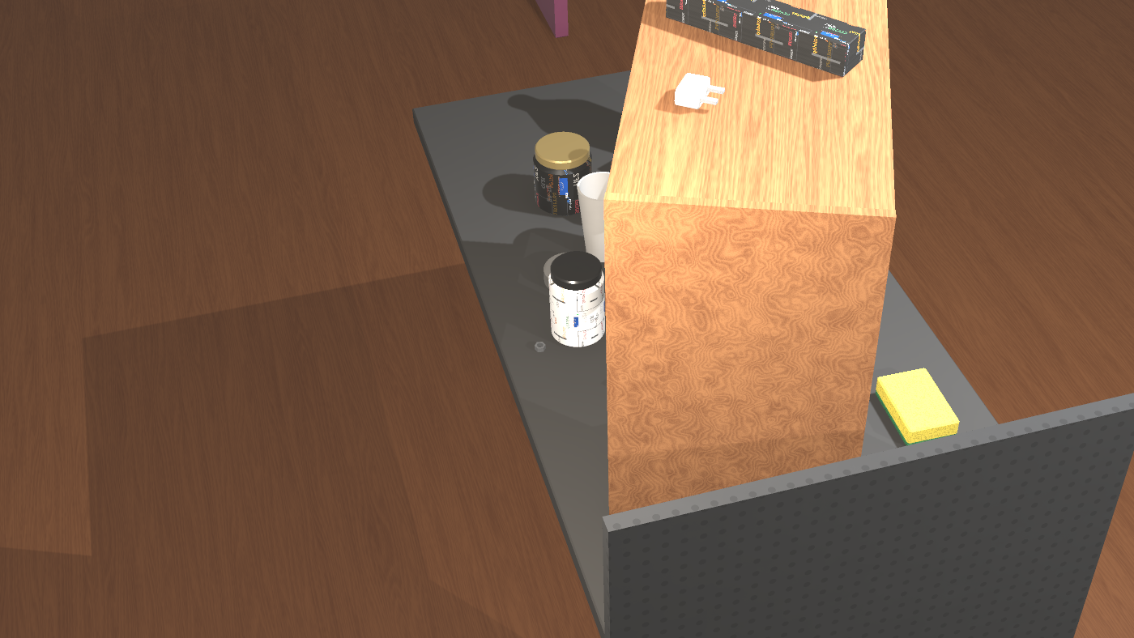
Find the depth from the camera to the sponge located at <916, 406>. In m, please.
I'd say 1.79 m.
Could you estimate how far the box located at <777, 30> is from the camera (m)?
Roughly 1.58 m.
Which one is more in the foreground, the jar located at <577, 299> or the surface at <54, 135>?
The jar located at <577, 299> is closest.
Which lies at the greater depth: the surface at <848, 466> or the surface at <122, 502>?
The surface at <122, 502>, by depth.
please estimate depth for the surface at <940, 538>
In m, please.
1.55 m from the camera.
